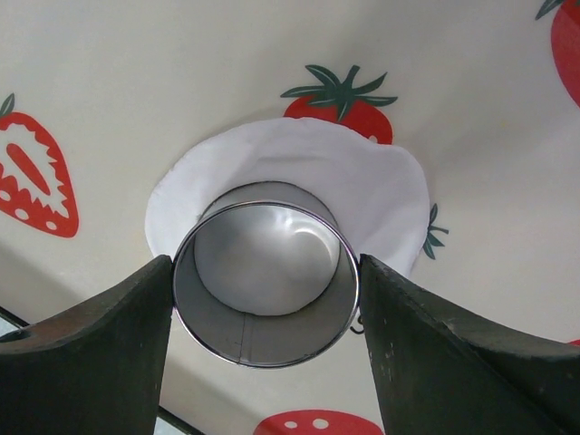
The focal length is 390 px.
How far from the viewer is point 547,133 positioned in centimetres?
16.1

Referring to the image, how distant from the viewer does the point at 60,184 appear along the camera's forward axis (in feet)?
0.549

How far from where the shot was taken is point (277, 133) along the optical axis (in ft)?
0.521

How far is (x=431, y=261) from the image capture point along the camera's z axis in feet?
0.586

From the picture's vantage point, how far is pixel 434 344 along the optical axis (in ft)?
0.272

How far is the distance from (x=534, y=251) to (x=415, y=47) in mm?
103

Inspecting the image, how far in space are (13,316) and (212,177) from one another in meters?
0.130

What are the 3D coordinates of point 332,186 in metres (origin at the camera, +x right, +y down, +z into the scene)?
(0.017, -0.013, 0.163)

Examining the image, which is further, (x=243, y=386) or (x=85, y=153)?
(x=243, y=386)

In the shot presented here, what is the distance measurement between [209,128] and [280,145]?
3.0 centimetres

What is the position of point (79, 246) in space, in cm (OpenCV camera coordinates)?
(-9.9, 1.3, 17.7)

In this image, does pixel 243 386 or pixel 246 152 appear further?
pixel 243 386

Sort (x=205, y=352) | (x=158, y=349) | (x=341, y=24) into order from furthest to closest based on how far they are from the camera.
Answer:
(x=205, y=352)
(x=341, y=24)
(x=158, y=349)

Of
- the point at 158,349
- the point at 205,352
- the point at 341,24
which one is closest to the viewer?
the point at 158,349

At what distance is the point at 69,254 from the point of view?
178 mm

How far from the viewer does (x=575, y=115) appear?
0.158 meters

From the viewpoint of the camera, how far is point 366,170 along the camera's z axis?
0.163 m

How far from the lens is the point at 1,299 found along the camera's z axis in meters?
0.186

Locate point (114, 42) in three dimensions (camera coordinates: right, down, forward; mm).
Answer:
(-69, -69, 149)

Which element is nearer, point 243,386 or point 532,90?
point 532,90

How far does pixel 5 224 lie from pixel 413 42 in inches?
7.64

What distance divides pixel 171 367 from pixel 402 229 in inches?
5.27

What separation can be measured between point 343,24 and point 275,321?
11.8cm
